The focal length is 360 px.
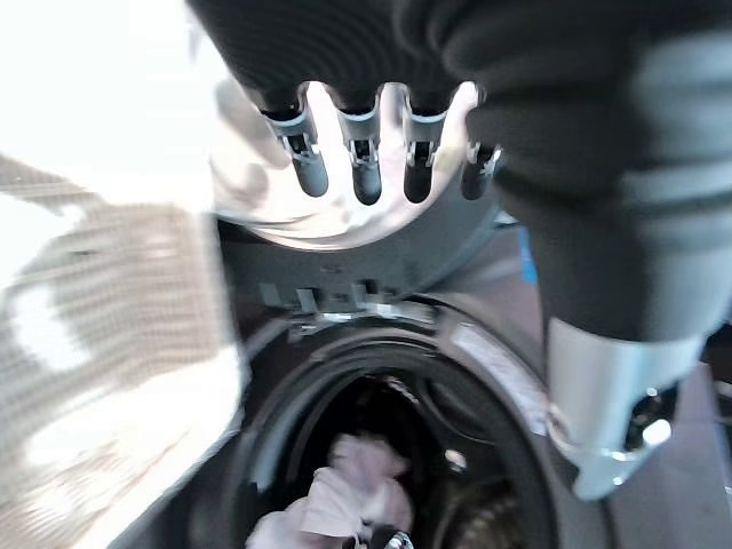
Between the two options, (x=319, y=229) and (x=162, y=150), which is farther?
(x=319, y=229)

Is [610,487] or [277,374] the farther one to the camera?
[277,374]

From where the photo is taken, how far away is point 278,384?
1.453ft

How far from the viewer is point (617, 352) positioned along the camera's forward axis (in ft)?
0.225

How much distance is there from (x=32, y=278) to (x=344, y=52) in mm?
276

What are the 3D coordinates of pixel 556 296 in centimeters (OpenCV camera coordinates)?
(3.6, 0.1, 7.1)

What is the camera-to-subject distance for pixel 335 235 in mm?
337

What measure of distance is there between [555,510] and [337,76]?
0.351 m

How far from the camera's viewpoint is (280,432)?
45.0cm

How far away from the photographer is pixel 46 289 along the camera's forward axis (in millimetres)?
241

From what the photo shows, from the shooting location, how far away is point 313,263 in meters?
0.371

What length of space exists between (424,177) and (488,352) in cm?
23.8

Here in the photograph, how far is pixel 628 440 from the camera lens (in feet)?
0.266

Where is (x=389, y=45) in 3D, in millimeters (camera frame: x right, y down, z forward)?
(3, -44, 65)

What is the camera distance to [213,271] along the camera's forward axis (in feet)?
0.956

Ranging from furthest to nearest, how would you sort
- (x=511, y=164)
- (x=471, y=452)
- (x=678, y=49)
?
(x=471, y=452)
(x=511, y=164)
(x=678, y=49)

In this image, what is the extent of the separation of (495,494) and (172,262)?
665 mm

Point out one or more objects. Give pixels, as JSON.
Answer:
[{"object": "washing machine drum", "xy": [426, 440]}]
